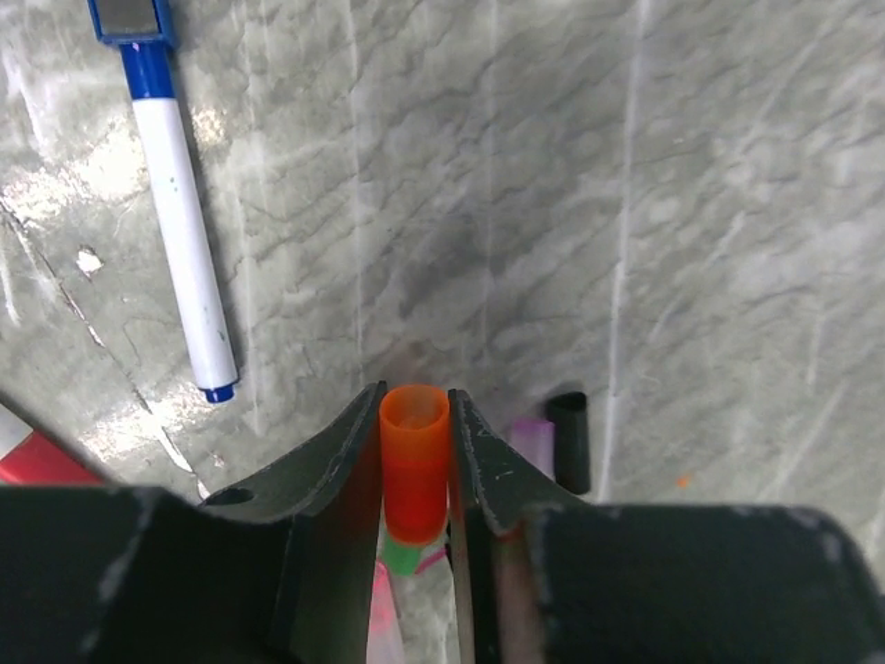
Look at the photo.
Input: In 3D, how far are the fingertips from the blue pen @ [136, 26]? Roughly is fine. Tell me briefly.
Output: Measured at the fingertips, my distance to the blue pen @ [136, 26] is 4 in.
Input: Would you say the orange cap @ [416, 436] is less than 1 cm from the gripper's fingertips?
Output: No.
